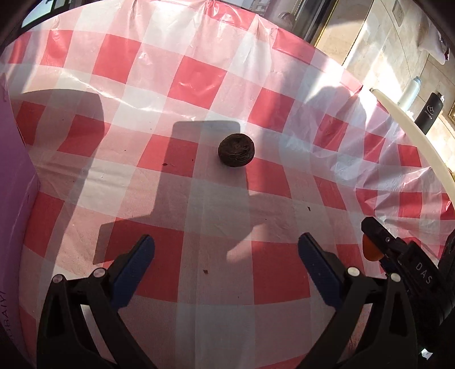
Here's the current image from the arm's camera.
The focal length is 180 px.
I'm about to grab the dark wrinkled round fruit at x=236, y=150. How wide is it? Measure in millimetres.
=> 38
From this vantage point, how far off is the dark wrinkled round fruit at x=236, y=150? Measure in millimetres.
=> 177
